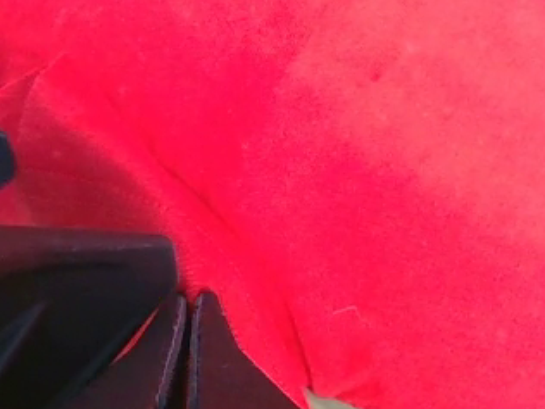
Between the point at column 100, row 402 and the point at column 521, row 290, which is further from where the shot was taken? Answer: The point at column 521, row 290
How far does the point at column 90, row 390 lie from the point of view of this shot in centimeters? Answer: Roughly 9.0 centimetres
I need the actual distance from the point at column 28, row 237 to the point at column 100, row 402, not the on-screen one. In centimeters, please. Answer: Roughly 2.6 centimetres
